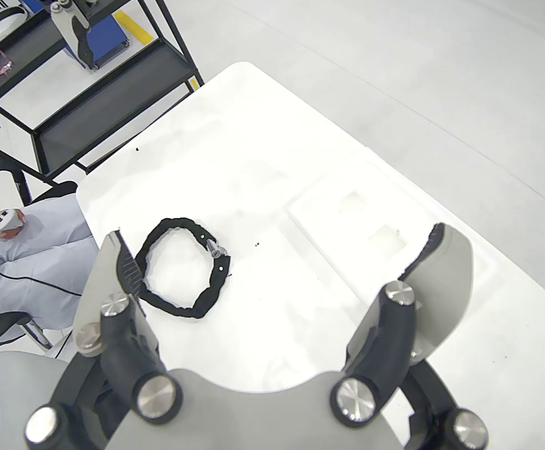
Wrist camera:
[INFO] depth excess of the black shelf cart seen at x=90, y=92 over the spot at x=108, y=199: 523 mm.
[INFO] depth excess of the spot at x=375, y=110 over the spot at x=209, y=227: 698 mm.
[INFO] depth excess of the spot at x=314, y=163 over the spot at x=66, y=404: 501 mm.
